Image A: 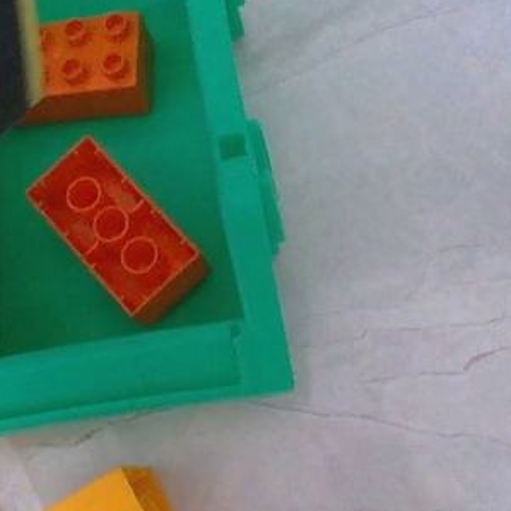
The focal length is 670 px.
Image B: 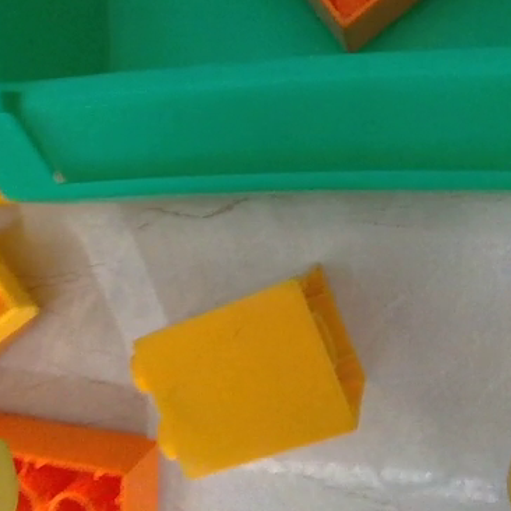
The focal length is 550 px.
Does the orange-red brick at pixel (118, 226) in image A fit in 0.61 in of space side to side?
no
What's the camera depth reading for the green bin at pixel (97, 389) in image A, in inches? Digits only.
8.1
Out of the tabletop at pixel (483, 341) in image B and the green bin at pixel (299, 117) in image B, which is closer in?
green bin
